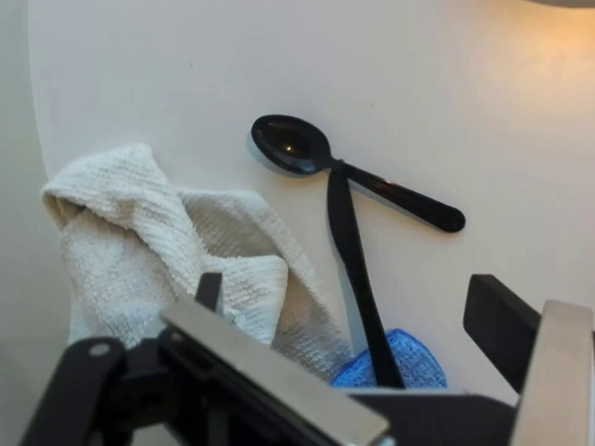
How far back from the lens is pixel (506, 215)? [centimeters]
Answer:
31.1 centimeters
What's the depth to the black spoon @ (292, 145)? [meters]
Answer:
0.325 meters
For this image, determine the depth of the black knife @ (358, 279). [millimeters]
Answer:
323 millimeters
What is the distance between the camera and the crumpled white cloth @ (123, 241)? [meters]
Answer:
0.311 meters
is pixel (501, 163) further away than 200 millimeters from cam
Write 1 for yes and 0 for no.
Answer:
1
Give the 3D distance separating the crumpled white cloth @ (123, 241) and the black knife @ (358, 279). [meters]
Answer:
0.168 meters
